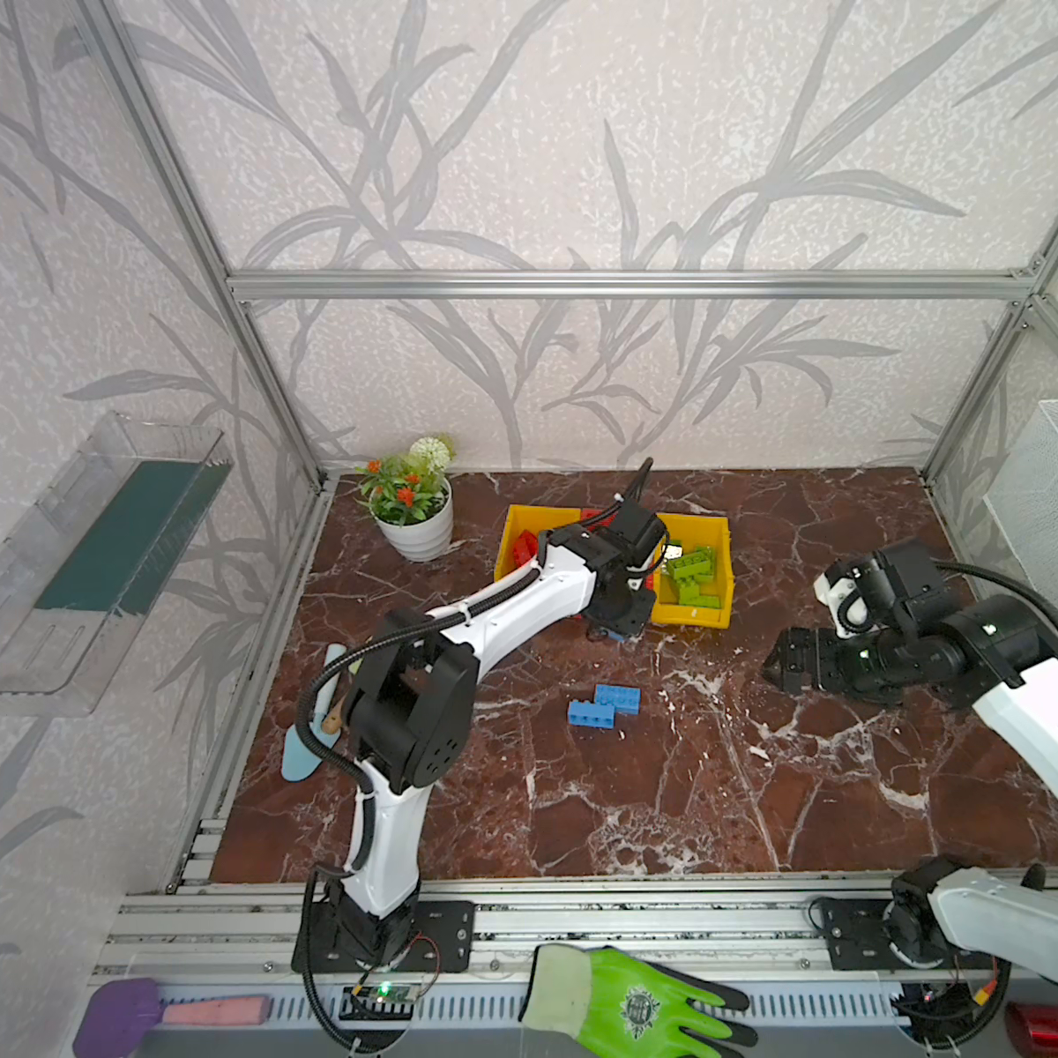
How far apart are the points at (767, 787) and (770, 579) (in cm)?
34.8
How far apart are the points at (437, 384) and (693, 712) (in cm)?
68.5
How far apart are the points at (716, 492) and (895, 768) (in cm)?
54.5
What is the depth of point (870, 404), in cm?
117.1
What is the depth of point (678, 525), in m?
1.05
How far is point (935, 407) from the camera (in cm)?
116.8
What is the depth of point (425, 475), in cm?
103.7
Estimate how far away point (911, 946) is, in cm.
67.7
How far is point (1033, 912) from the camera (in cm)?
54.1
